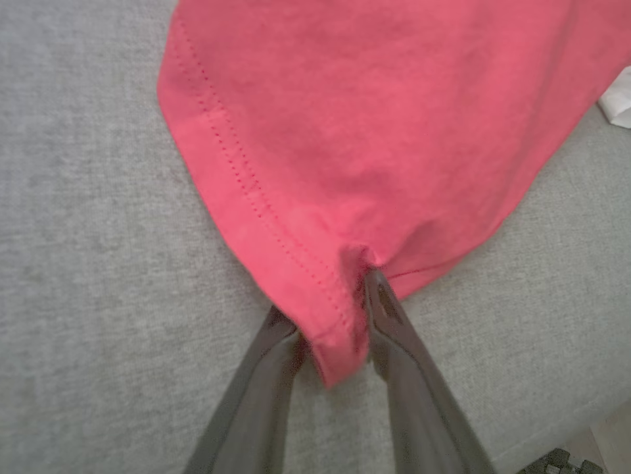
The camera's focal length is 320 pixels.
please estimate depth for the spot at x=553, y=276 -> 14.1 cm
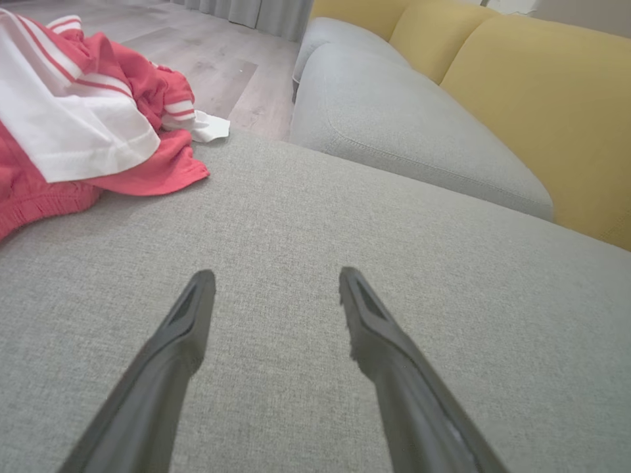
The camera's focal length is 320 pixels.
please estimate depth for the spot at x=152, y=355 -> 6.7 cm
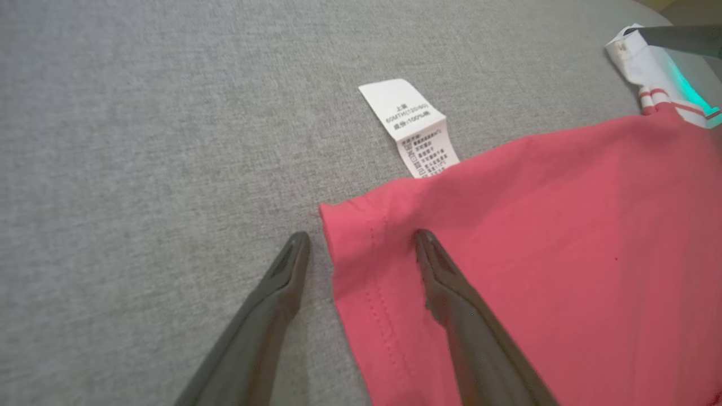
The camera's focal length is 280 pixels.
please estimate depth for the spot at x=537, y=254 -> 12.2 cm
